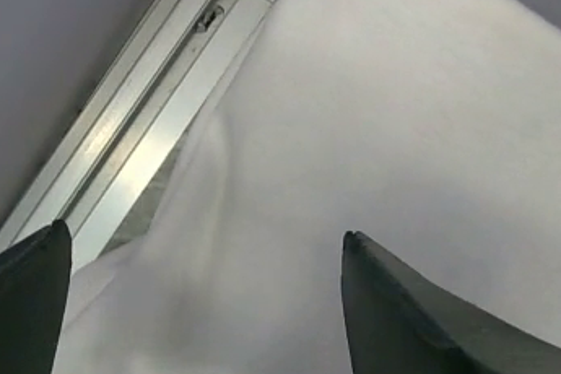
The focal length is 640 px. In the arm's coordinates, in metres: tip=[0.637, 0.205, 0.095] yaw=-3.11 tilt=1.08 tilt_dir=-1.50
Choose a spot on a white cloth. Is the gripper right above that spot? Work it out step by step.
White cloth: at (404, 108)
Going straight down, the gripper lands at: (230, 258)
Offset right in the picture ~ 0.058 m
Offset up in the picture ~ 0.050 m
Picture right, in the arm's axes = (cos(yaw), sin(yaw)) = (cos(-3.11), sin(-3.11)) = (-1.000, -0.032)
Picture up, in the arm's axes = (-sin(yaw), cos(yaw)) = (0.032, -1.000)
Move = offset right * picture right + offset up * picture up = 0.058 * (-1.000, -0.032) + 0.050 * (0.032, -1.000) = (-0.056, -0.052) m
Target = tip + move = (0.637, 0.205) + (-0.056, -0.052) = (0.581, 0.153) m
Length of the move = sqrt((-0.056)**2 + (-0.052)**2) = 0.076 m
Lined up (within 0.02 m)? 0.076 >= 0.02, so no
